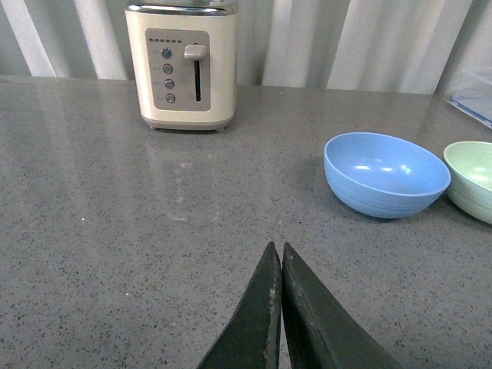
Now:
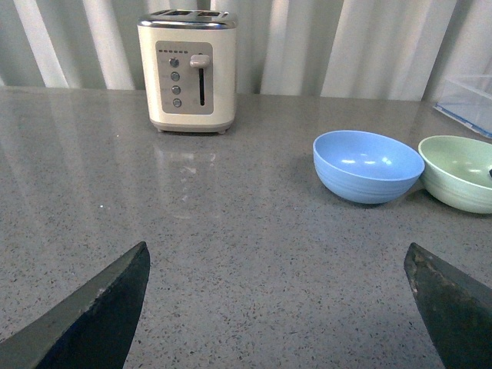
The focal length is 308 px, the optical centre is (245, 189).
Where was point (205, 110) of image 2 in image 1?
[201, 106]
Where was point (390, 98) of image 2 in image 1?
[401, 91]
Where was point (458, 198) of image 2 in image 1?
[485, 214]
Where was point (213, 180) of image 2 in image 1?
[209, 187]
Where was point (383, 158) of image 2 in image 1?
[402, 165]
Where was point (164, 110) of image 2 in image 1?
[156, 106]
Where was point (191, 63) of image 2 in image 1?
[186, 54]
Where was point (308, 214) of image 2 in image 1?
[315, 229]
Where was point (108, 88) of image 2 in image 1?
[99, 77]
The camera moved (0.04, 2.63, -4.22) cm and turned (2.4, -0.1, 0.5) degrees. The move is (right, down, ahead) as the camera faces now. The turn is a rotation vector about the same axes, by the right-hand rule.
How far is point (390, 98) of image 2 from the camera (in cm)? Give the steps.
Same point in image 1: (401, 91)
Lens distortion: small
Without the rotation = (401, 91) rotated by (-2.4, 0.1, -0.5) degrees = (399, 104)
Disparity in x = 399 - 390 = 9 px, too small to triangulate
Depth ≈ 78.7 cm
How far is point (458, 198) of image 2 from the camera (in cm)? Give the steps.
Same point in image 1: (485, 214)
Lens distortion: small
Without the rotation = (485, 214) rotated by (-2.4, 0.1, -0.5) degrees = (487, 225)
Disparity in x = 487 - 458 = 29 px
Pixels from centre = 487 - 245 = 242 px
Depth = (focal length · move right - pixels from centre · move ahead) / disparity = (308 · 0.04 - 242 · (-4.22)) / 29 = (12.32 - (-1021.24)) / 29 = 1033.56 / 29 = 35.6 cm
